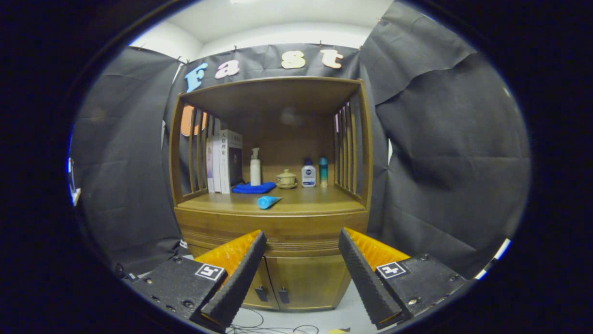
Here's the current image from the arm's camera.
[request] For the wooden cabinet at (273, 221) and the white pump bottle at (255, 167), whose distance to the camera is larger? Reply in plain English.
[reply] The white pump bottle sits farther back.
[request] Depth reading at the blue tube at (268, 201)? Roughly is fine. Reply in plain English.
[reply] Looks like 37 centimetres.
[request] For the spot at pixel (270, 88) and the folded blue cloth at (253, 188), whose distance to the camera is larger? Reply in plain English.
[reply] The folded blue cloth at (253, 188) is the farther one.
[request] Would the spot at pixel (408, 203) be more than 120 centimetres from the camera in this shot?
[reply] No.
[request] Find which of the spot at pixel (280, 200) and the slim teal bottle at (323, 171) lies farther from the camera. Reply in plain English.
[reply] The slim teal bottle at (323, 171) is more distant.
